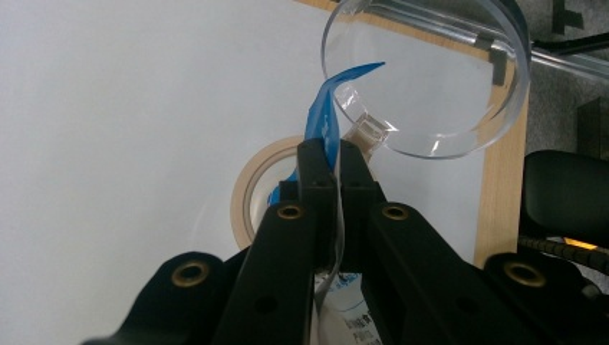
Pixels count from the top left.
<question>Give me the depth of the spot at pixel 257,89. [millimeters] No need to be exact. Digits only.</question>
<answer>276</answer>
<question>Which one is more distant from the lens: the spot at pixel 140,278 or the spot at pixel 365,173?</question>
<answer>spot at pixel 140,278</answer>
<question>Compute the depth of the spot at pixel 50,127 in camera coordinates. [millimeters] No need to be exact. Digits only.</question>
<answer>248</answer>
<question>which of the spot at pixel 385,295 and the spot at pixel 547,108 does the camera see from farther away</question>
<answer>spot at pixel 547,108</answer>
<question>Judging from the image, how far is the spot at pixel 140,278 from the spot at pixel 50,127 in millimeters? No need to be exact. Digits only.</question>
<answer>142</answer>
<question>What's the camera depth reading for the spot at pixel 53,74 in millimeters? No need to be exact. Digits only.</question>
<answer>260</answer>
